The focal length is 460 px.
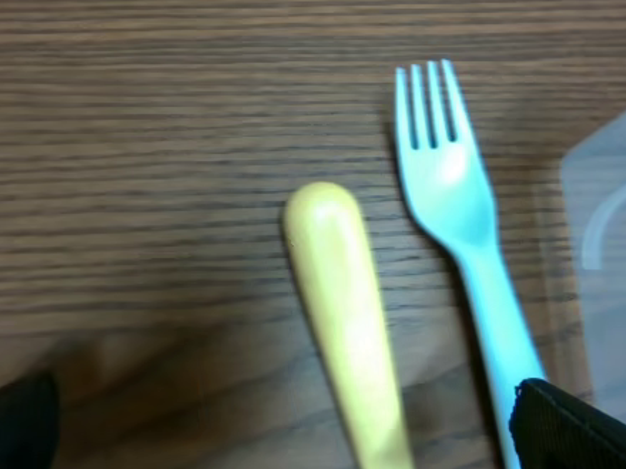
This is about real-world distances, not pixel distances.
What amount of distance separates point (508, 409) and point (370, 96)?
0.10 m

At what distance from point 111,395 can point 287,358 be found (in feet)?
0.16

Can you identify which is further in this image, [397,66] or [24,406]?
[397,66]

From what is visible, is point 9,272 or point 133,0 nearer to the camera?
point 9,272

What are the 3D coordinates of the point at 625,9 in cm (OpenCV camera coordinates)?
(11.0, -7.9, 16.6)

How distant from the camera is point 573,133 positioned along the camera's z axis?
0.506ft

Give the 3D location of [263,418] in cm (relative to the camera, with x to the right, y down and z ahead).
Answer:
(-1.4, 5.0, 12.6)

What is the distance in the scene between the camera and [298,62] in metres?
0.15

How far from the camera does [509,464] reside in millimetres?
128

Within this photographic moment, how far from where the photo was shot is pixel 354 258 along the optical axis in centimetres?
13.2

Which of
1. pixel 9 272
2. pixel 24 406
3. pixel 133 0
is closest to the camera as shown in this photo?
pixel 24 406

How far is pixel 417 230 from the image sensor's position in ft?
0.46

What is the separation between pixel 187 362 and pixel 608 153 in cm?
14.6

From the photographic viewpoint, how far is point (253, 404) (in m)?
0.13

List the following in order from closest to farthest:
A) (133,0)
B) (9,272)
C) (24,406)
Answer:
(24,406) < (9,272) < (133,0)

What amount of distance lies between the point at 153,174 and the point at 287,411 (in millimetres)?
78

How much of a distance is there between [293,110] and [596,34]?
110 mm

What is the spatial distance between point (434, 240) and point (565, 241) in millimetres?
41

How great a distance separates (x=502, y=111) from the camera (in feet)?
0.50

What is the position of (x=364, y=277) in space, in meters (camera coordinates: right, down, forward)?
(0.014, 0.012, 0.132)

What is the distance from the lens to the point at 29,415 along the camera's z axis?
82 mm

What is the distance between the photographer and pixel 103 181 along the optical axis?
0.440ft

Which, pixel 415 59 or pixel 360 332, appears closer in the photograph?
pixel 360 332
